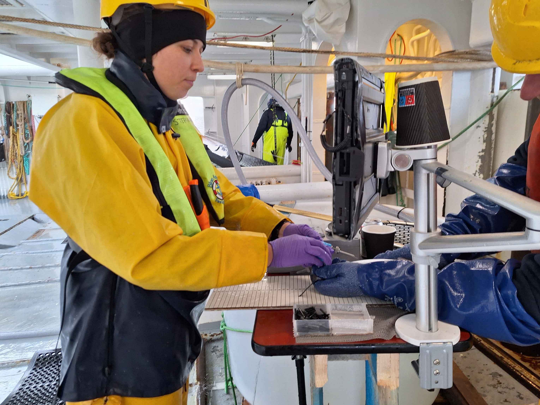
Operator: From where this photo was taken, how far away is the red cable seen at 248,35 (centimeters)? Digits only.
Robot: 486.6
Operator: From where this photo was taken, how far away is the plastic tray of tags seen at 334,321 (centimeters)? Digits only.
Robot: 133.2
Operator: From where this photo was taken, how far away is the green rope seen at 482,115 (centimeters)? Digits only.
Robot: 271.3
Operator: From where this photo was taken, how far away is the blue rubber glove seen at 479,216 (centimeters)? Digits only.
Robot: 162.0
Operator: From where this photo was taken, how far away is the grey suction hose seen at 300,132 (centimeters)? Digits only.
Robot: 239.7
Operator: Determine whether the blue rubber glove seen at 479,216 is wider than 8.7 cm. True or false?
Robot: true
